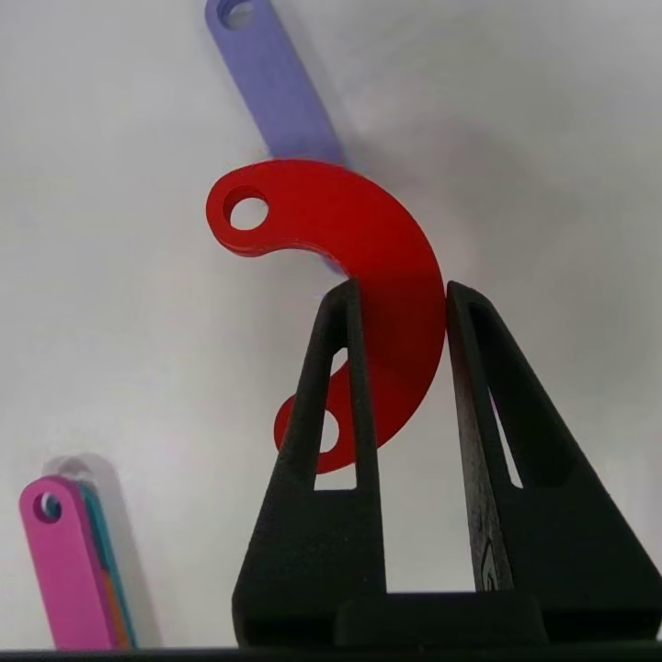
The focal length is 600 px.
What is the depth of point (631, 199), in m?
0.156
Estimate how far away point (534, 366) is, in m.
0.163
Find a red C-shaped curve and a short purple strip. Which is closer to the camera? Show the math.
Red C-shaped curve: pixel (370, 277), depth ≈ 13.0 cm
Short purple strip: pixel (272, 82), depth ≈ 16.0 cm
Comparison: 13.0 < 16.0
Closer to the camera: red C-shaped curve
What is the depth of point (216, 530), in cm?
18.1
